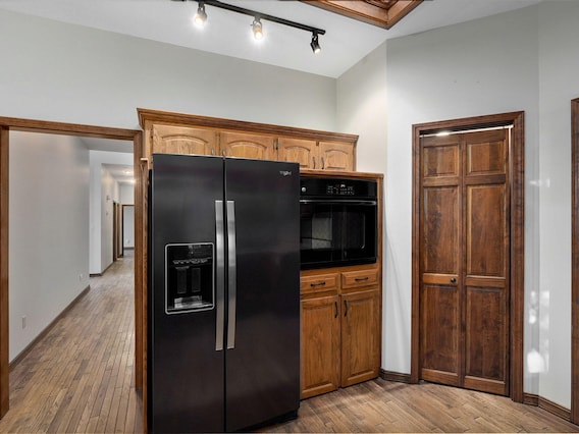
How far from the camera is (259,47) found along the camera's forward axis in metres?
2.74

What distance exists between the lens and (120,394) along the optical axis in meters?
2.41

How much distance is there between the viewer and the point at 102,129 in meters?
2.35

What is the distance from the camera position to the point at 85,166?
5.60 metres

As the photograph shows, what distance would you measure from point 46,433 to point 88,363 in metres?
1.08

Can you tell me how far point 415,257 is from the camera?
2.64m

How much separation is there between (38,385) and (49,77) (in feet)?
8.43

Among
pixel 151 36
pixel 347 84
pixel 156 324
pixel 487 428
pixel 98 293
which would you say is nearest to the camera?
pixel 156 324

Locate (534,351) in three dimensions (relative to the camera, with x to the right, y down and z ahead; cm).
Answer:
(184, 102, 232)

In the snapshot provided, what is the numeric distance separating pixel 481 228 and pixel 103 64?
3.40m

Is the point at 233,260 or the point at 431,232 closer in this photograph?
the point at 233,260

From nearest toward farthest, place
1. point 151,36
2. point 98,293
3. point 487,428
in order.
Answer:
point 487,428 < point 151,36 < point 98,293

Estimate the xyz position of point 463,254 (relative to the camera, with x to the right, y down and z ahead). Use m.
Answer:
(1.46, 0.31, 2.57)

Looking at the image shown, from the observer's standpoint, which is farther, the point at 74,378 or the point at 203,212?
the point at 74,378

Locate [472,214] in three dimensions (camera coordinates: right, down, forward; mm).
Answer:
(1519, -21, 2548)

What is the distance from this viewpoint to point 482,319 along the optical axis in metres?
2.51

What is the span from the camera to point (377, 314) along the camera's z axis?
8.80 feet

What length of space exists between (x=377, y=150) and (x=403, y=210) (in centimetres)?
62

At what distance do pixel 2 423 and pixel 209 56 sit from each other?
3.31 m

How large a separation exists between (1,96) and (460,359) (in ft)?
13.5

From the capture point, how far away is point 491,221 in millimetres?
2493

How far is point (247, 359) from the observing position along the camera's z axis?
1.93m

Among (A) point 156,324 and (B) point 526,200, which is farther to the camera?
(B) point 526,200
